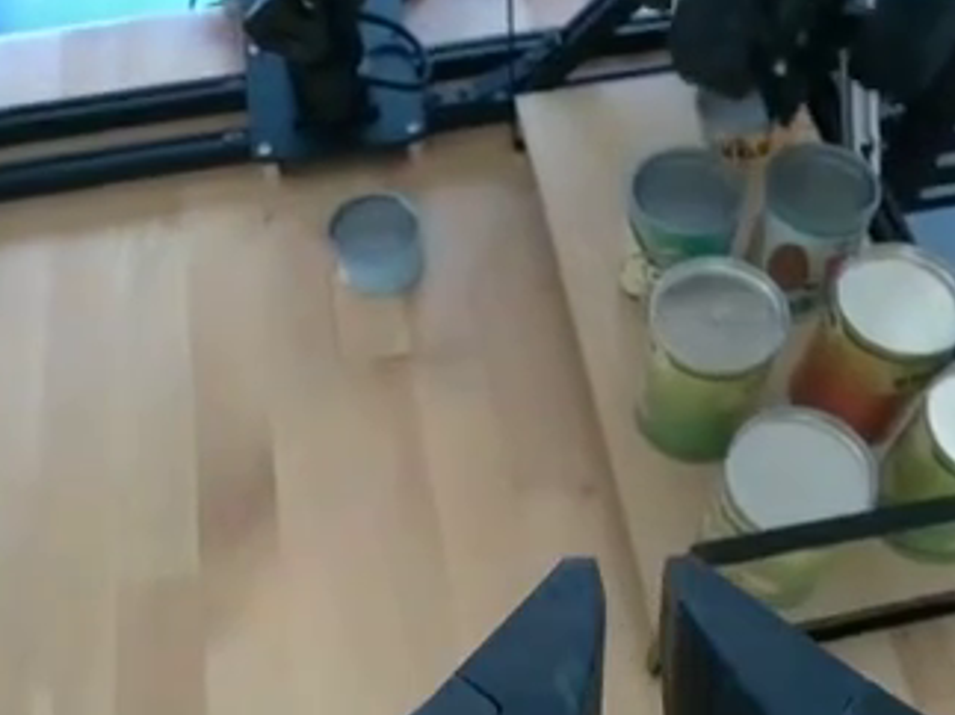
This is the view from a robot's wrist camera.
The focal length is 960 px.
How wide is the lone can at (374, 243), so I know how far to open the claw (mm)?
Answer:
59 millimeters.
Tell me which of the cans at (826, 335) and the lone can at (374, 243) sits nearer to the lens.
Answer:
The cans.
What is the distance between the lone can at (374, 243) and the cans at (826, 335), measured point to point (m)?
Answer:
0.303 meters.
